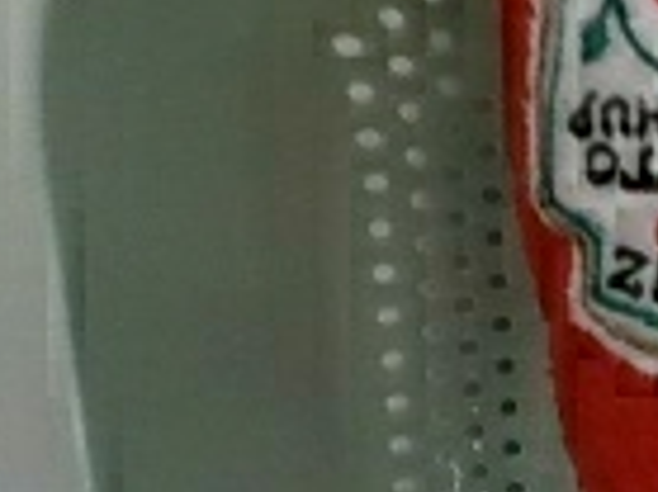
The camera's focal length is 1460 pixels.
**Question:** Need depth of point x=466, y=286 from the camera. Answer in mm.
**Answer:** 243 mm

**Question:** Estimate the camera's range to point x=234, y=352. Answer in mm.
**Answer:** 245 mm

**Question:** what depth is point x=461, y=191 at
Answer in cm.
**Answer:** 24.3 cm

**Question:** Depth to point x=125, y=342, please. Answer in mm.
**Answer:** 246 mm

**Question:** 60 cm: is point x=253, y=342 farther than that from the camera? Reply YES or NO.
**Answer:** NO

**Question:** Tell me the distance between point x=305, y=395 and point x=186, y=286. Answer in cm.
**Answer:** 2.6 cm

